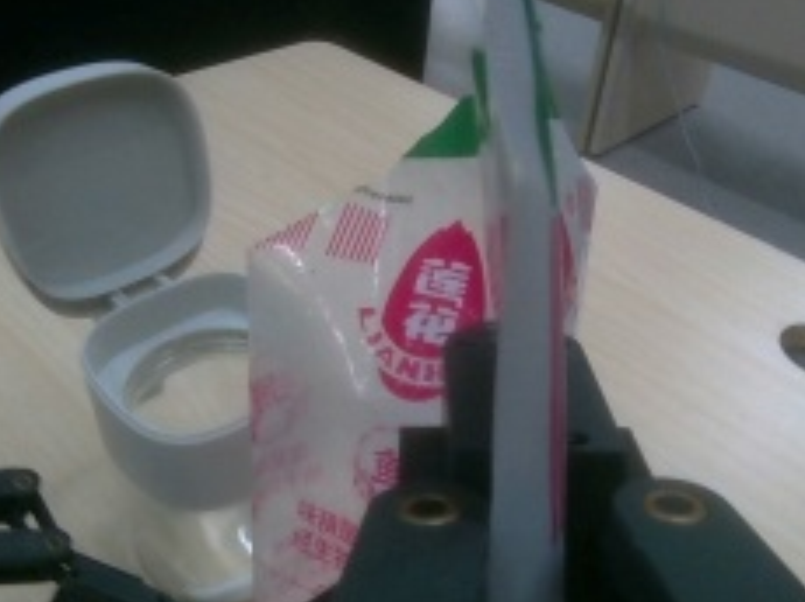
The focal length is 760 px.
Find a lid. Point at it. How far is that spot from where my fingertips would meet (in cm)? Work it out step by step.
Where the fingertips would meet: at (492, 373), depth ≈ 11.2 cm
Lid: at (92, 152), depth ≈ 24.5 cm
Ahead = object depth - fingertip depth = 24.5 - 11.2 = 13.3 cm
Right of the fingertips ≈ -11.9 cm
Down from the fingertips ≈ -6.4 cm
Distance = √(ahead² + right² + down²) = √(13.3² + (-11.9)² + (-6.4)²) = 19.0 cm
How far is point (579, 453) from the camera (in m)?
0.080
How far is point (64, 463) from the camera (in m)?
0.339
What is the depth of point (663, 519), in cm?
6.9
